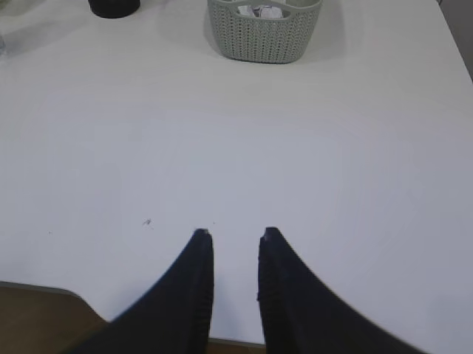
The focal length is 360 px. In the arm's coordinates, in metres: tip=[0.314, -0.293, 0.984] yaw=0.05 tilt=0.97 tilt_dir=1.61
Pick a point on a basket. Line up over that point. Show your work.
Basket: pixel (266, 37)
Going straight down, the gripper lands at: (226, 326)
Offset right in the picture ≈ 0.053 m
Offset up in the picture ≈ 0.340 m
Picture right, in the arm's axes = (cos(yaw), sin(yaw)) = (cos(0.05), sin(0.05)) = (0.999, 0.050)
Picture up, in the arm's axes = (-sin(yaw), cos(yaw)) = (-0.050, 0.999)
Move = offset right * picture right + offset up * picture up = 0.053 * (0.999, 0.050) + 0.340 * (-0.050, 0.999) = (0.036, 0.342) m
Goal = tip + move = (0.314, -0.293) + (0.036, 0.342) = (0.350, 0.049) m
Length of the move = sqrt(0.036^2 + 0.342^2) = 0.344 m
Lined up already (within 0.02 m)? 0.344 >= 0.02, so no
